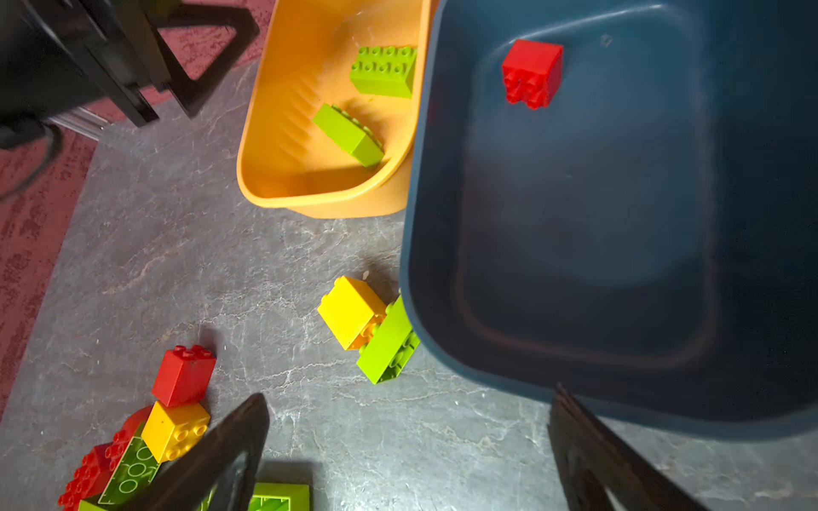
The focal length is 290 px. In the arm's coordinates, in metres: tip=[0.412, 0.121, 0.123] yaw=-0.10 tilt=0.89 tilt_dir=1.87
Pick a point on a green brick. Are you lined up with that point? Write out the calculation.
Green brick: at (381, 75)
Where the gripper would land if it went straight down: (474, 382)
Error right in the picture ≈ -0.053 m
Error up in the picture ≈ 0.235 m
Picture right, in the arm's axes = (cos(yaw), sin(yaw)) = (cos(-0.10), sin(-0.10)) = (0.995, -0.100)
Picture up, in the arm's axes = (-sin(yaw), cos(yaw)) = (0.100, 0.995)
Move = error right × picture right + error up × picture up = -0.053 × (0.995, -0.100) + 0.235 × (0.100, 0.995) = (-0.029, 0.239) m
New position = tip + move = (0.412, 0.121) + (-0.029, 0.239) = (0.383, 0.360) m
Distance to move = √((-0.029)² + 0.239²) = 0.241 m
Lined up (within 0.02 m)? 0.241 ≥ 0.02, so no
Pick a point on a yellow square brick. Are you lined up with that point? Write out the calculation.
Yellow square brick: at (174, 430)
Where the gripper would land if it went straight down: (474, 382)
Error right in the picture ≈ -0.255 m
Error up in the picture ≈ -0.041 m
Picture right, in the arm's axes = (cos(yaw), sin(yaw)) = (cos(-0.10), sin(-0.10)) = (0.995, -0.100)
Picture up, in the arm's axes = (-sin(yaw), cos(yaw)) = (0.100, 0.995)
Move = error right × picture right + error up × picture up = -0.255 × (0.995, -0.100) + (-0.041) × (0.100, 0.995) = (-0.258, -0.015) m
New position = tip + move = (0.412, 0.121) + (-0.258, -0.015) = (0.154, 0.106) m
Distance to move = √((-0.258)² + (-0.015)²) = 0.258 m
Lined up (within 0.02 m)? 0.258 ≥ 0.02, so no
